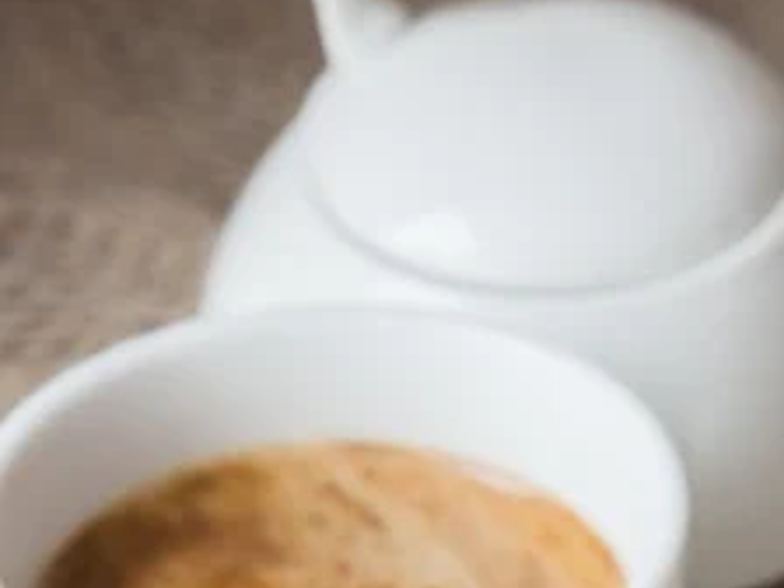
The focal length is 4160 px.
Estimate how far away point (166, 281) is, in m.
0.753
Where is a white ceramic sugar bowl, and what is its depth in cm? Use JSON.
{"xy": [582, 222], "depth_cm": 65.4}
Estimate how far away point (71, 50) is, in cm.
80.1
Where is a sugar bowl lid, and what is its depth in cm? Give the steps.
Position in the image: (530, 120)
Opposite edges: (327, 54), (775, 197)
Span in pixels = sqrt((775 - 327)^2 + (197 - 54)^2) = 470 px
Physical span: about 7.5 cm
Depth = focal length * physical span / span in pixels = 4160 * 7.5 / 470 = 66.4 cm
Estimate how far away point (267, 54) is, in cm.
80.5
